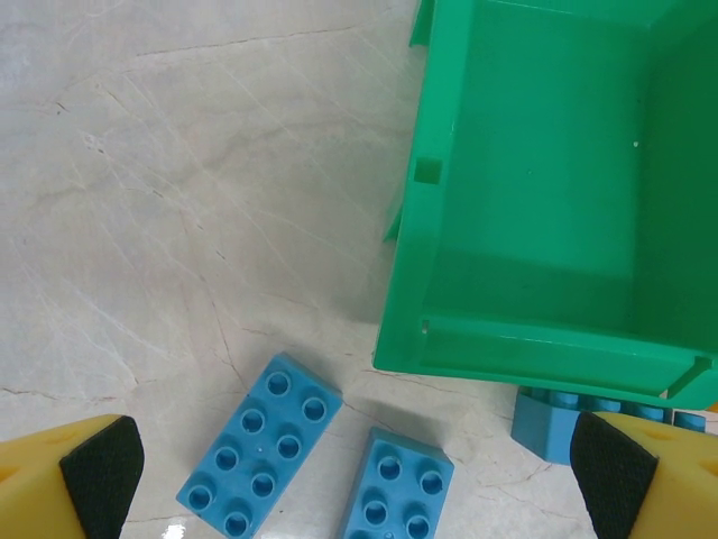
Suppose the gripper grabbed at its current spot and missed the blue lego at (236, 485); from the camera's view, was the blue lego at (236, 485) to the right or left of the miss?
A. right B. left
B.

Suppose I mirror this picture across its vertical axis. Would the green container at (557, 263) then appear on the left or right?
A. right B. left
B.

